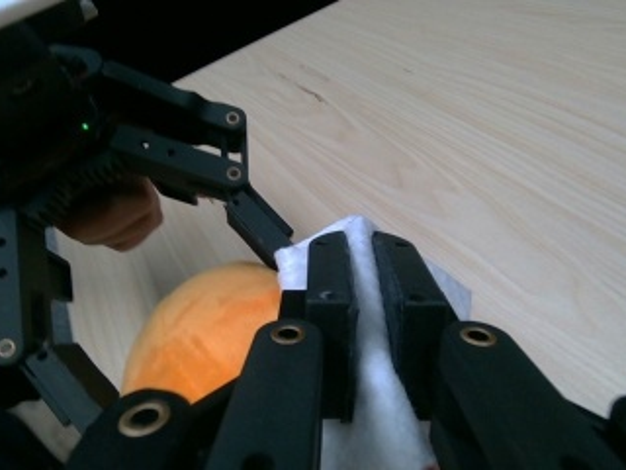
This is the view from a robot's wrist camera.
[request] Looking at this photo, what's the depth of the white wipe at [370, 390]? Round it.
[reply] 8 cm
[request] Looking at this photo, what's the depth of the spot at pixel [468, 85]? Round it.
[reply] 36 cm
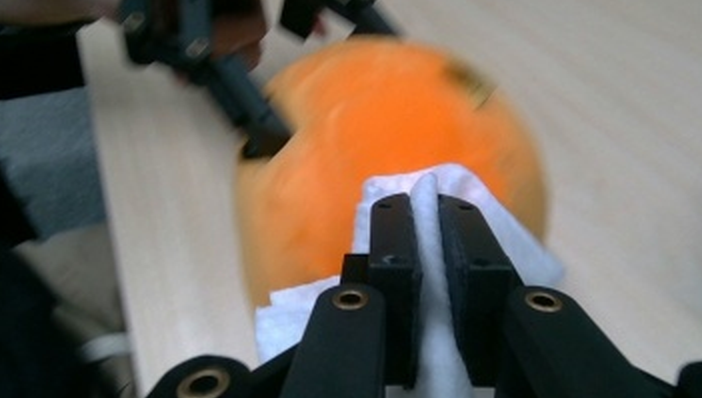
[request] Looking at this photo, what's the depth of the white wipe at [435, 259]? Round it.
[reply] 9 cm
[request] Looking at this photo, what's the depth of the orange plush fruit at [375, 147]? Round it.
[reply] 14 cm
